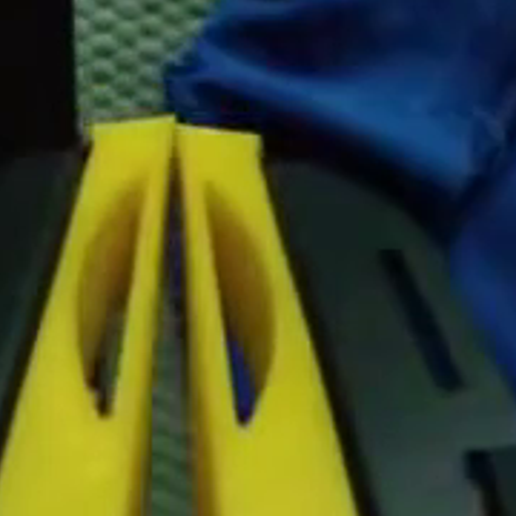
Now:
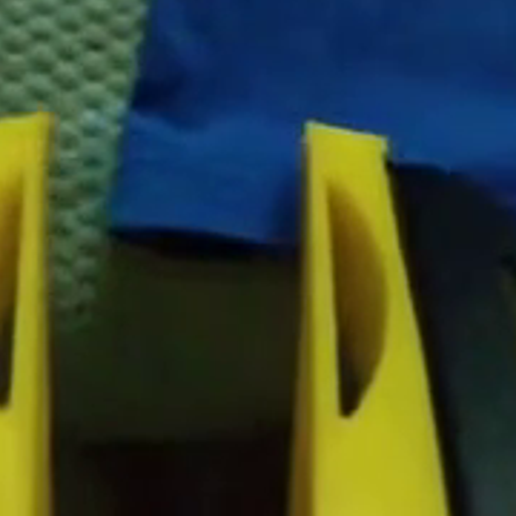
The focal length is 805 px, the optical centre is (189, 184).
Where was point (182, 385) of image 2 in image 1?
out of view
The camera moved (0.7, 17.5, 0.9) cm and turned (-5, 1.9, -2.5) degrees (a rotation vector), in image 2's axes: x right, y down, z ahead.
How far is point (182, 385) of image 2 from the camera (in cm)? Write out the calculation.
In image 1: out of view, so can't triangulate
Depth ~ 31.0 cm
